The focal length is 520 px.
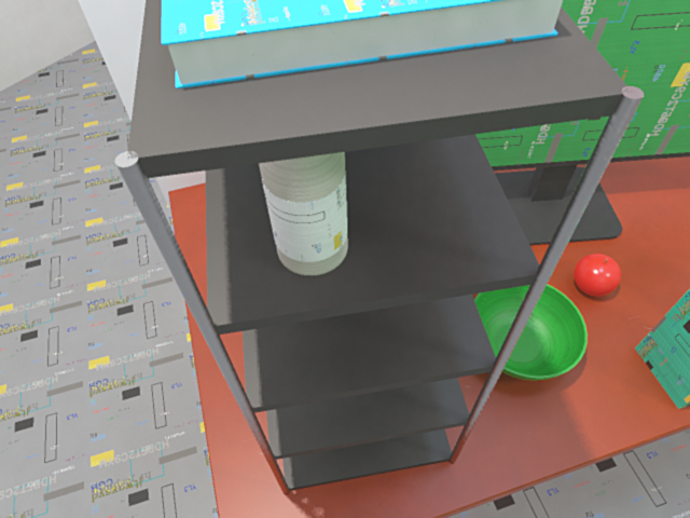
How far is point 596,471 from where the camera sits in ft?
4.169

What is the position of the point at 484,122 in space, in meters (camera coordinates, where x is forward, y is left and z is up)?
(0.224, -0.060, 0.059)

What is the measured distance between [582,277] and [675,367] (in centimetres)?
17.0

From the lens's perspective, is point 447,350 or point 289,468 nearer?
point 447,350

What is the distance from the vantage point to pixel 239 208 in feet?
1.228

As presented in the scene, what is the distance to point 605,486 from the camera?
4.100 feet

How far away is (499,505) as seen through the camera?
4.035ft

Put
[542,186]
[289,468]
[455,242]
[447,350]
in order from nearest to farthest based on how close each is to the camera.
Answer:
[455,242], [447,350], [289,468], [542,186]

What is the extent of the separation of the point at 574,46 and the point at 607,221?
28.73 inches

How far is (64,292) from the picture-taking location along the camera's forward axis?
63.94 inches

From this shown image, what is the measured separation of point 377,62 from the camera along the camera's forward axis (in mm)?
243

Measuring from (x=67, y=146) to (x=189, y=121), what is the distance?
2.123 m

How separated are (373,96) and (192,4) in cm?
9.3

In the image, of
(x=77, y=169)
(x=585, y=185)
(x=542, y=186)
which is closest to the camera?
(x=585, y=185)

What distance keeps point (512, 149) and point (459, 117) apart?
63.3cm

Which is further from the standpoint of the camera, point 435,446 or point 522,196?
point 522,196

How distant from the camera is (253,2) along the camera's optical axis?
0.772ft

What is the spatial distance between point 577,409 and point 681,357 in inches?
5.78

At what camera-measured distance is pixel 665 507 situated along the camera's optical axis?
1218 millimetres

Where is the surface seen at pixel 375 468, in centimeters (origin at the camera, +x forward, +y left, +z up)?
(65.6, -3.9, -26.5)

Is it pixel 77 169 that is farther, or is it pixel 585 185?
pixel 77 169

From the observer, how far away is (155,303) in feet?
5.223

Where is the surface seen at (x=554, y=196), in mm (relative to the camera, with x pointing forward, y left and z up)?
(917, -371, 110)
